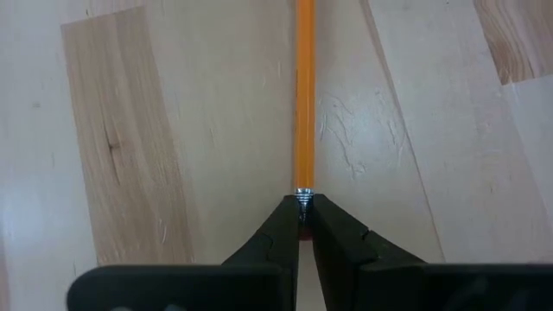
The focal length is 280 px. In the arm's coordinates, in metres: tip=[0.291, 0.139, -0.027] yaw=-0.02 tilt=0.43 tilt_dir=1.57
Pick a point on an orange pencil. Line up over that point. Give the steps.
Orange pencil: pixel (304, 148)
Where the gripper would land: (304, 205)
Offset right in the picture ≈ -0.001 m
Offset up in the picture ≈ 0.021 m
Picture right, in the arm's axes = (cos(yaw), sin(yaw)) = (cos(-0.02), sin(-0.02)) = (1.000, -0.020)
Picture up, in the arm's axes = (-sin(yaw), cos(yaw)) = (0.020, 1.000)
Move = offset right · picture right + offset up · picture up = -0.001 · (1.000, -0.020) + 0.021 · (0.020, 1.000) = (-0.001, 0.021) m
Target = tip + move = (0.291, 0.139) + (-0.001, 0.021) = (0.290, 0.160) m
Length of the move = √((-0.001)² + 0.021²) = 0.021 m
Lined up already (within 0.02 m)? 0.021 ≥ 0.02, so no
